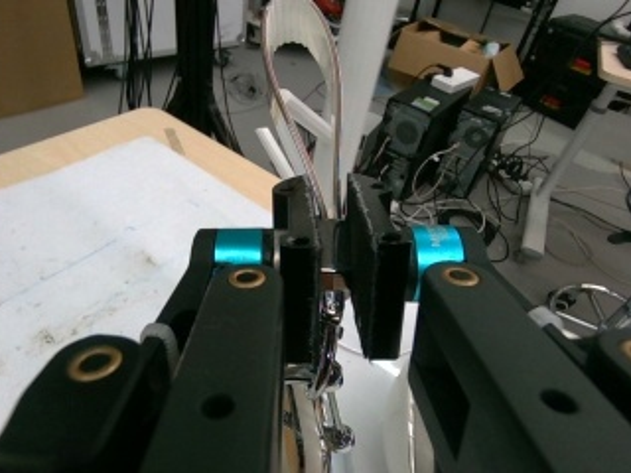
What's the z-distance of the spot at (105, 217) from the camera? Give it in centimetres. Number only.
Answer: 40.3
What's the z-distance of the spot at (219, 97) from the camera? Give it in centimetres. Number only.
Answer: 214.8
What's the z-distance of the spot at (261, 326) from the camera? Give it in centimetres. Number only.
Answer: 6.4
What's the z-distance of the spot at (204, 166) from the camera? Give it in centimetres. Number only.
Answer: 52.2
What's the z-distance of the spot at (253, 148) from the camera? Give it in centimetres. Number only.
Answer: 182.3
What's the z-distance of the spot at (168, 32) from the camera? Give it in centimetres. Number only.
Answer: 214.8
